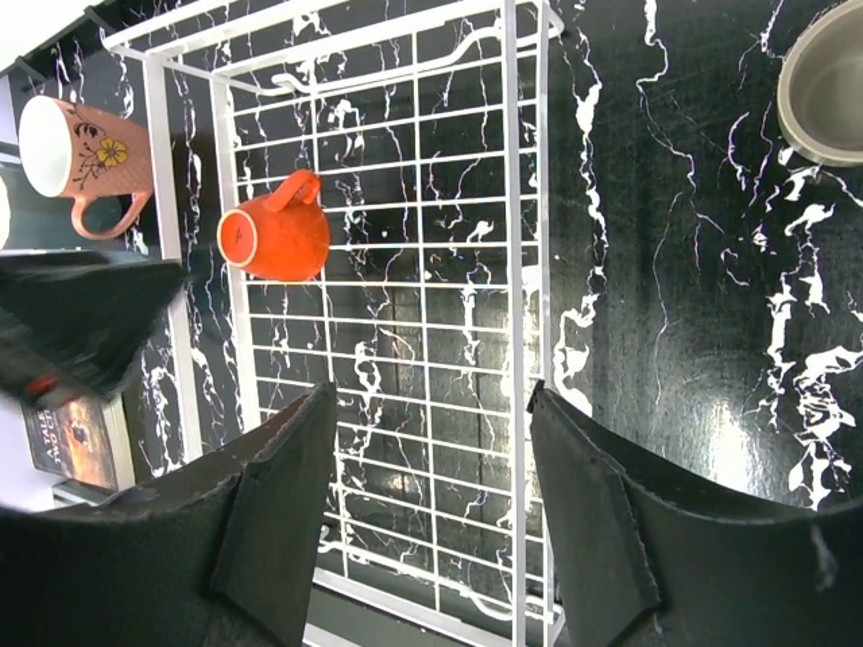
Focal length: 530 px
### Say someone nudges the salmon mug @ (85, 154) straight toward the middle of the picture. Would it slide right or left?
right

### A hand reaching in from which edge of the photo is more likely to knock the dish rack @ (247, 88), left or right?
left

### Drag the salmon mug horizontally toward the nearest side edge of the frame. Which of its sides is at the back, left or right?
right

